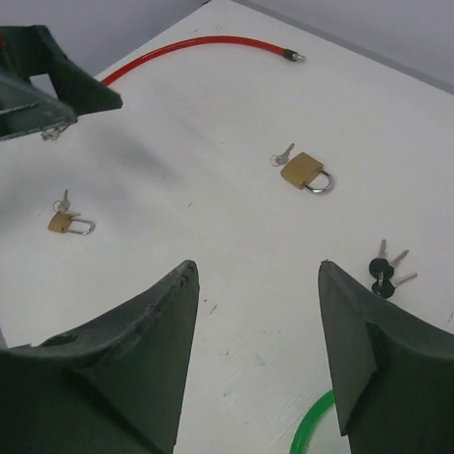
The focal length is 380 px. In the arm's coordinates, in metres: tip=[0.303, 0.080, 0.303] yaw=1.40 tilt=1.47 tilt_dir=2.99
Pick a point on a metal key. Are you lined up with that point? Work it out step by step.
Metal key: pixel (386, 289)
Where the gripper would land if lowered vertically: (322, 394)
Offset right in the picture ~ 0.080 m
Offset up in the picture ~ 0.104 m
Picture right, in the arm's axes = (cos(yaw), sin(yaw)) = (cos(1.40), sin(1.40)) = (0.170, 0.985)
Picture up, in the arm's axes = (-sin(yaw), cos(yaw)) = (-0.985, 0.170)
Move = offset right * picture right + offset up * picture up = 0.080 * (0.170, 0.985) + 0.104 * (-0.985, 0.170) = (-0.089, 0.096) m
Target = tip + move = (0.303, 0.080) + (-0.089, 0.096) = (0.214, 0.176) m
Distance to move = sqrt((-0.089)**2 + 0.096**2) = 0.131 m
Lined up (within 0.02 m)? 0.131 >= 0.02, so no
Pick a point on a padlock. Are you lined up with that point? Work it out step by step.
Padlock: pixel (304, 167)
Where the gripper would land if lowered vertically: (322, 394)
Offset right in the picture ~ 0.002 m
Offset up in the picture ~ 0.290 m
Picture right, in the arm's axes = (cos(yaw), sin(yaw)) = (cos(1.40), sin(1.40)) = (0.170, 0.985)
Picture up, in the arm's axes = (-sin(yaw), cos(yaw)) = (-0.985, 0.170)
Move = offset right * picture right + offset up * picture up = 0.002 * (0.170, 0.985) + 0.290 * (-0.985, 0.170) = (-0.285, 0.051) m
Target = tip + move = (0.303, 0.080) + (-0.285, 0.051) = (0.018, 0.131) m
Distance to move = sqrt((-0.285)**2 + 0.051**2) = 0.290 m
Lined up (within 0.02 m)? 0.290 >= 0.02, so no
